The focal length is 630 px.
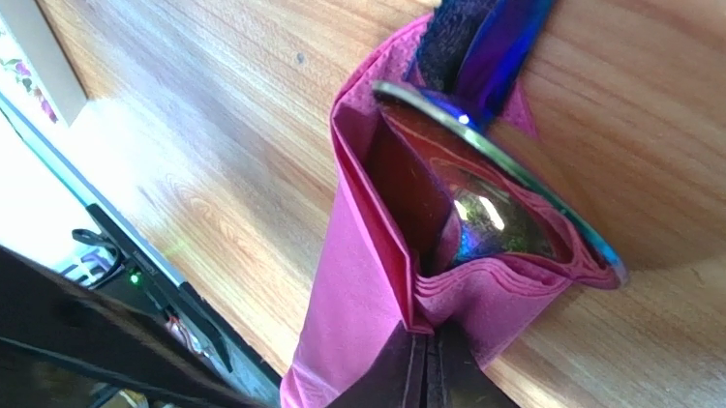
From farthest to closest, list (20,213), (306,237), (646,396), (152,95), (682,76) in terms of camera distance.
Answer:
(20,213)
(152,95)
(306,237)
(646,396)
(682,76)

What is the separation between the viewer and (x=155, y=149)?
0.284 m

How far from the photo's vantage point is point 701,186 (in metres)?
0.071

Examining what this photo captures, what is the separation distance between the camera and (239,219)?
0.808 feet

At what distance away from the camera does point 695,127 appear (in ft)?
0.221

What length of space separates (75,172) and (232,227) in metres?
0.395

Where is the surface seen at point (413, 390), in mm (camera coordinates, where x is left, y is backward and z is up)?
(-8, -95, -29)

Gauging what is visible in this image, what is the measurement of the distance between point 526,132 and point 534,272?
0.079ft

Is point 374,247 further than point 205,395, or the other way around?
point 205,395

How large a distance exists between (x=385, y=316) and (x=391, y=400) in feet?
0.187

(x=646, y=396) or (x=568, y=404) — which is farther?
(x=568, y=404)

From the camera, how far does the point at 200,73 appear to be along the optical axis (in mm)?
181

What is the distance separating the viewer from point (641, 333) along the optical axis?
0.312ft

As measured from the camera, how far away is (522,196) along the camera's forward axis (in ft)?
0.304

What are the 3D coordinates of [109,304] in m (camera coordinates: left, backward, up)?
(0.071, -0.182, -0.029)

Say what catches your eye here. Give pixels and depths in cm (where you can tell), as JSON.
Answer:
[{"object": "napkin", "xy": [367, 276]}, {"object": "iridescent spoon bowl", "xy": [485, 211], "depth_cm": 10.0}]

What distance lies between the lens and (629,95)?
0.236 feet

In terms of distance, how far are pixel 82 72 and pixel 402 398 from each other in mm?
260
